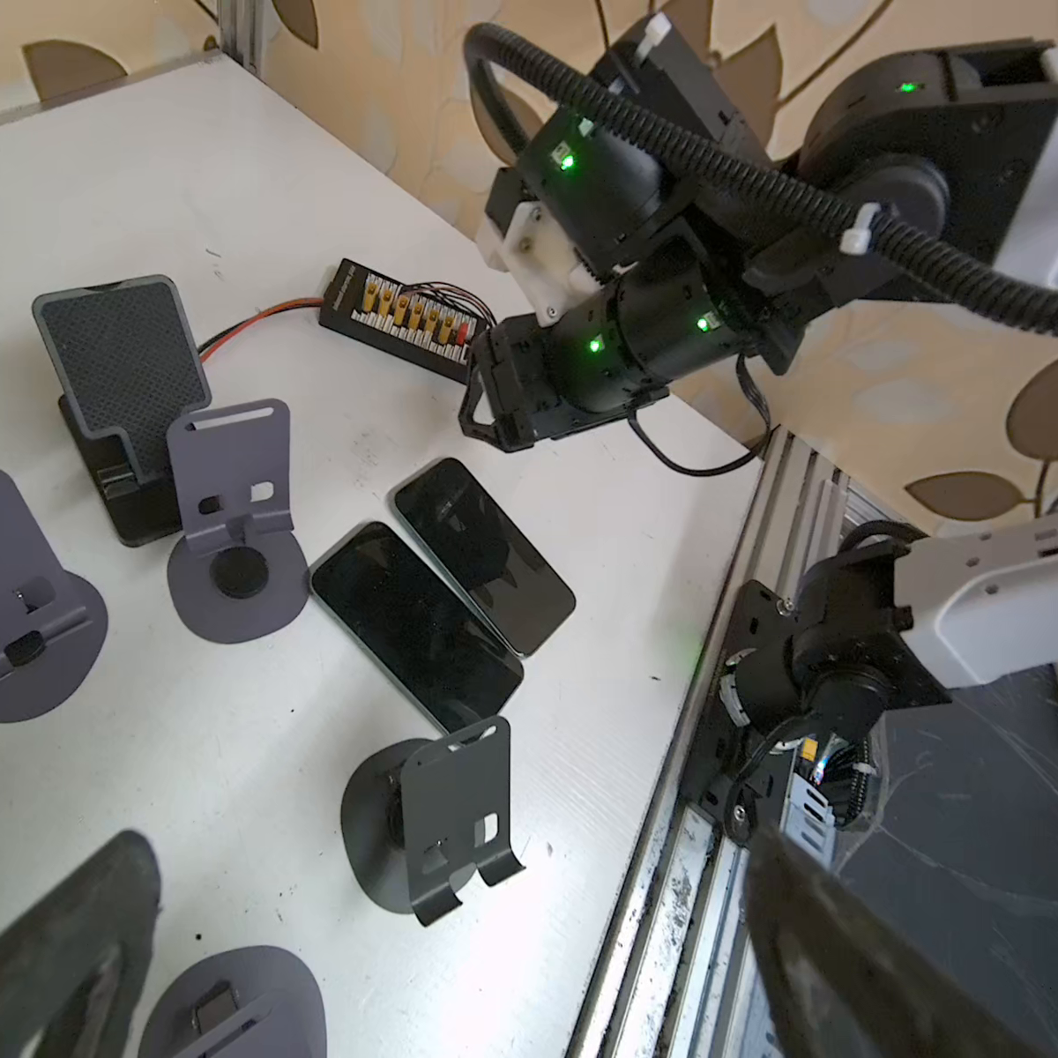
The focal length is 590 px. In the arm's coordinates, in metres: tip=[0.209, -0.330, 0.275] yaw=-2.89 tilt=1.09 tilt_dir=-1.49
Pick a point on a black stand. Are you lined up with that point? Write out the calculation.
Black stand: pixel (423, 813)
Going straight down, the gripper lands at: (294, 925)
Offset right in the picture ≈ 0.043 m
Offset up in the picture ≈ 0.038 m
Picture right, in the arm's axes = (cos(yaw), sin(yaw)) = (cos(-2.89), sin(-2.89)) = (-0.969, -0.249)
Picture up, in the arm's axes = (-sin(yaw), cos(yaw)) = (0.249, -0.969)
Move = offset right * picture right + offset up * picture up = 0.043 * (-0.969, -0.249) + 0.038 * (0.249, -0.969) = (-0.032, -0.048) m
New position = tip + move = (0.209, -0.330) + (-0.032, -0.048) = (0.177, -0.378) m
Length of the move = sqrt((-0.032)^2 + (-0.048)^2) = 0.058 m
Lined up (within 0.02 m)? 0.058 >= 0.02, so no
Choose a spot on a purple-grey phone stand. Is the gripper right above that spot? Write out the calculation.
Purple-grey phone stand: pixel (6, 622)
Going straight down, the gripper lands at: (294, 925)
Offset right in the picture ≈ -0.152 m
Offset up in the picture ≈ 0.107 m
Picture right, in the arm's axes = (cos(yaw), sin(yaw)) = (cos(-2.89), sin(-2.89)) = (-0.969, -0.249)
Picture up, in the arm's axes = (-sin(yaw), cos(yaw)) = (0.249, -0.969)
Move = offset right * picture right + offset up * picture up = -0.152 * (-0.969, -0.249) + 0.107 * (0.249, -0.969) = (0.174, -0.066) m
New position = tip + move = (0.209, -0.330) + (0.174, -0.066) = (0.383, -0.396) m
Length of the move = sqrt(0.174^2 + (-0.066)^2) = 0.186 m
Lined up (within 0.02 m)? 0.186 >= 0.02, so no
